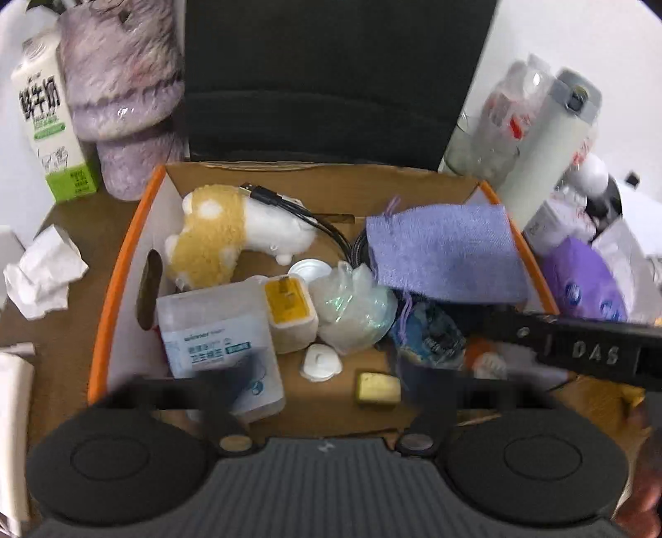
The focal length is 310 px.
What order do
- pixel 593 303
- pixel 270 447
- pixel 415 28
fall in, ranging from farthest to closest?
pixel 593 303 → pixel 415 28 → pixel 270 447

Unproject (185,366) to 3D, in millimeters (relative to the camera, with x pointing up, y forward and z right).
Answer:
(-47, 147, -76)

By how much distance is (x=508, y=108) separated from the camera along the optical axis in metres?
0.302

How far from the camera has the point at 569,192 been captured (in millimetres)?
391

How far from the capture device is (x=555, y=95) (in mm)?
212

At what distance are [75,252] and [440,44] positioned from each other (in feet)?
1.225

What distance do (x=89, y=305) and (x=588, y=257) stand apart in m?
0.512

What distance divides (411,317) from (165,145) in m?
0.299

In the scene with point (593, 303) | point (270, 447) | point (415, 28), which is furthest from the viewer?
point (593, 303)

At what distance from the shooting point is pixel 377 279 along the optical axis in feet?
0.714

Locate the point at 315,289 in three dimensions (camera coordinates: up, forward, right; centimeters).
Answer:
(-0.8, 20.5, -0.8)

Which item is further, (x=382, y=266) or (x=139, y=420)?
(x=382, y=266)

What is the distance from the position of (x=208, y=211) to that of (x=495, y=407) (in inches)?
8.91

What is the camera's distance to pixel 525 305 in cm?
22.7

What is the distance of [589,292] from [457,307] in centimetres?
16.8

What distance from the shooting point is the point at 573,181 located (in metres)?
0.378

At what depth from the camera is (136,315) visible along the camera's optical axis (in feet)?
0.591

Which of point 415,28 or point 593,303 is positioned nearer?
point 415,28

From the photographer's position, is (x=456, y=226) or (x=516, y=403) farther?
(x=456, y=226)

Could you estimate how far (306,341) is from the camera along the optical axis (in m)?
0.208

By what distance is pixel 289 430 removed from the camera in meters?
0.189

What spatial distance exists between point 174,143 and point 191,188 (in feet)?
0.291

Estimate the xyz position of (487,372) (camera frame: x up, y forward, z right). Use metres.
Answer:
(-0.078, 0.221, 0.130)
